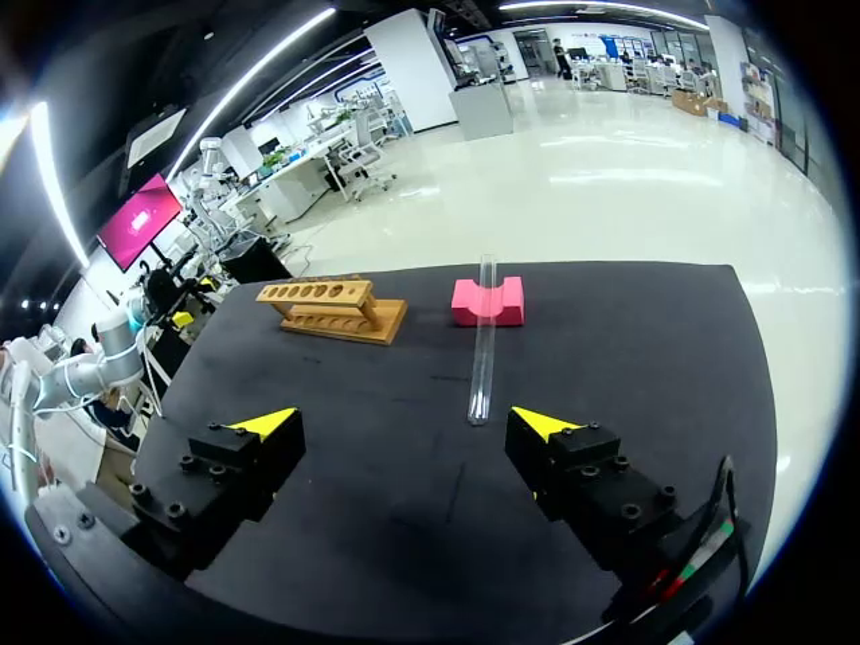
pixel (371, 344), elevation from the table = 0 centimeters.
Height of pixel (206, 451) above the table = 22 centimeters.
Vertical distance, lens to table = 27 centimeters.
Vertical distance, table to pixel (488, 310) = 2 centimeters.
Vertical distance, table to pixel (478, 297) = 3 centimeters.
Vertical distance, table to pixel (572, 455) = 18 centimeters.
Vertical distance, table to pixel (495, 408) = 0 centimeters.
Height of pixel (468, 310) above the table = 3 centimeters.
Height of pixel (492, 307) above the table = 2 centimeters.
